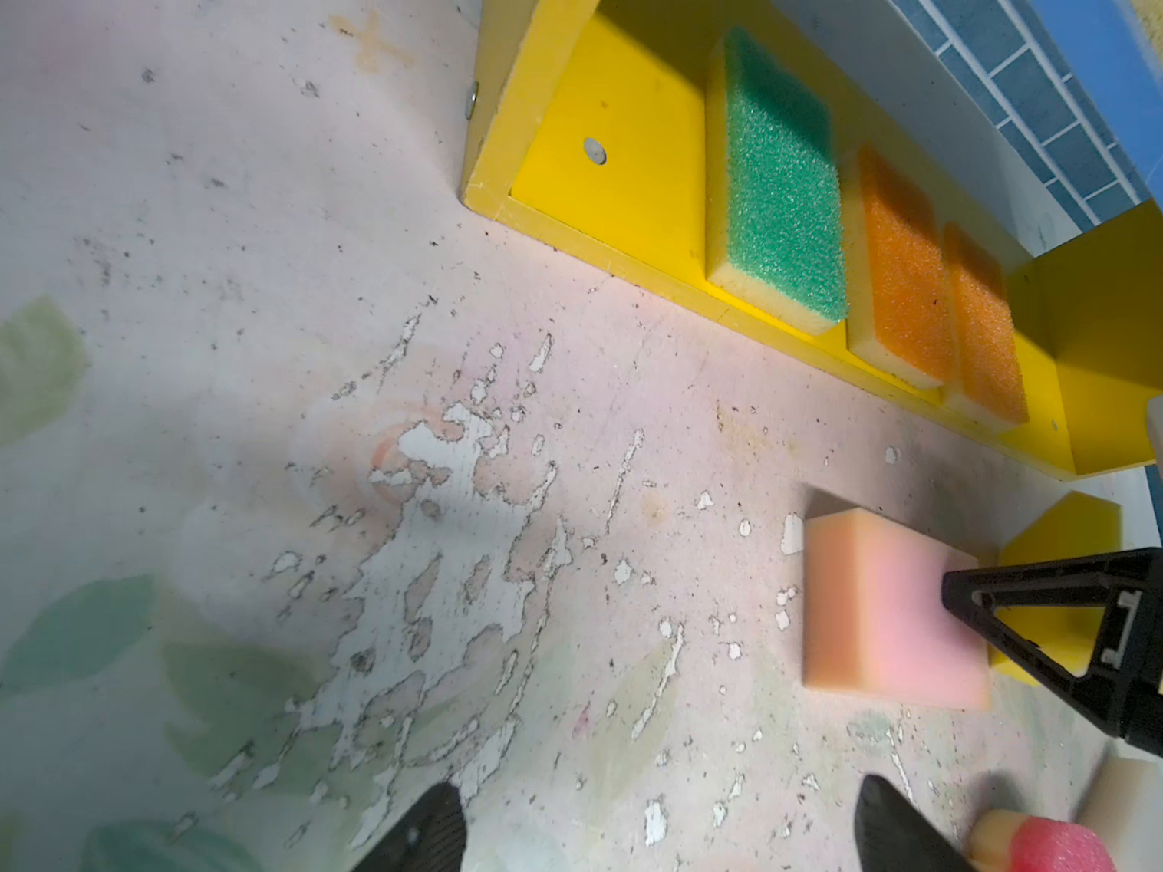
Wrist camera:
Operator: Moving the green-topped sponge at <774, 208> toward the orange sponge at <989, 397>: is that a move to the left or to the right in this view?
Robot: Right
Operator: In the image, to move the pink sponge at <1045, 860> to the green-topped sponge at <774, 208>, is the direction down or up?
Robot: Up
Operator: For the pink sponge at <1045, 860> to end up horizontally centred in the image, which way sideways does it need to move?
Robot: Left
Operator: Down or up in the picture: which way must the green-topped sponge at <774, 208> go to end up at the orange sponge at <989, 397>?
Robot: Down
